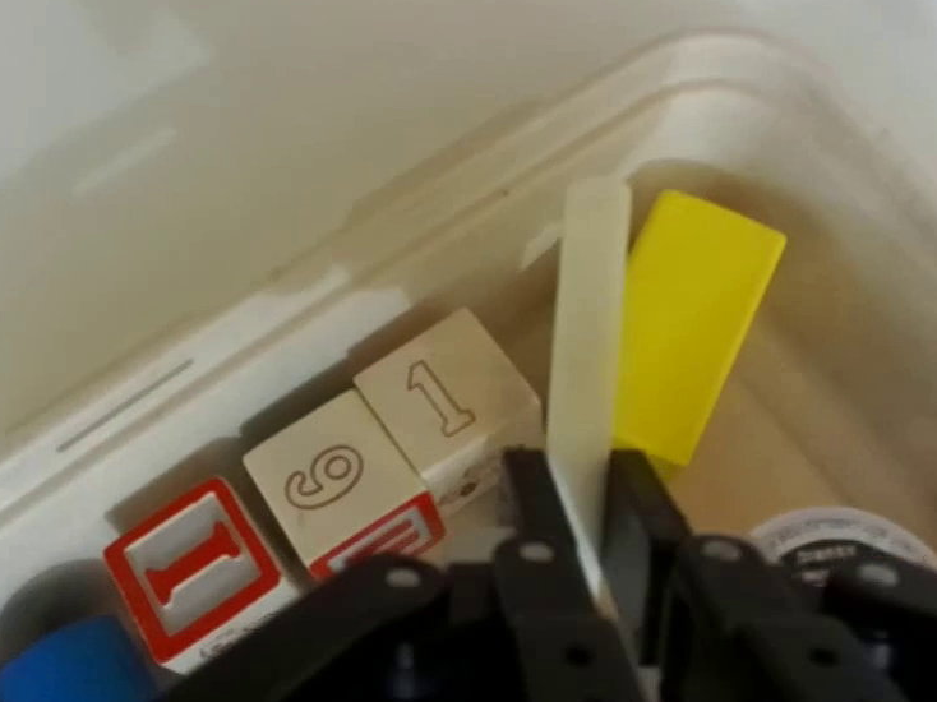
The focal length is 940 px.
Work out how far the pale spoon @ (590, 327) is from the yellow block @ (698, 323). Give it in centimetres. ~4.1 centimeters.
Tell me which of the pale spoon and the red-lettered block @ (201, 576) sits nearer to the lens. The pale spoon.
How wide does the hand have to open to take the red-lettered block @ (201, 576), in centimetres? ~3.0 centimeters.
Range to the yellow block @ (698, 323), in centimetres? ~19.1 centimeters.
